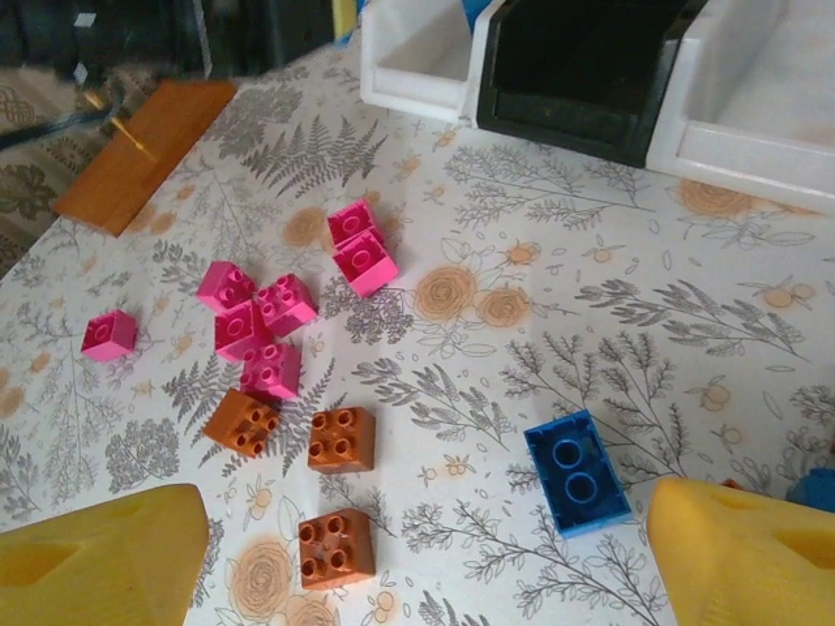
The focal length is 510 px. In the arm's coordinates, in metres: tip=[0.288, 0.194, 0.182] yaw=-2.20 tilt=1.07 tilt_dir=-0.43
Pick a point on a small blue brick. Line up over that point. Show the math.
Small blue brick: pixel (577, 472)
Spot straight below the gripper: (559, 590)
Offset right in the image: about 0.019 m
Offset up in the image: about 0.042 m
Image right, in the arm's axes = (cos(yaw), sin(yaw)) = (cos(-2.20), sin(-2.20)) = (-0.589, -0.808)
Image up, in the arm's axes = (-sin(yaw), cos(yaw)) = (0.808, -0.589)
Move = offset right * image right + offset up * image up = 0.019 * (-0.589, -0.808) + 0.042 * (0.808, -0.589) = (0.023, -0.040) m
Target = tip + move = (0.288, 0.194) + (0.023, -0.040) = (0.311, 0.154) m
Distance to move = sqrt(0.023^2 + (-0.040)^2) = 0.046 m
Lined up to begin with (within 0.02 m)? 0.046 >= 0.02, so no
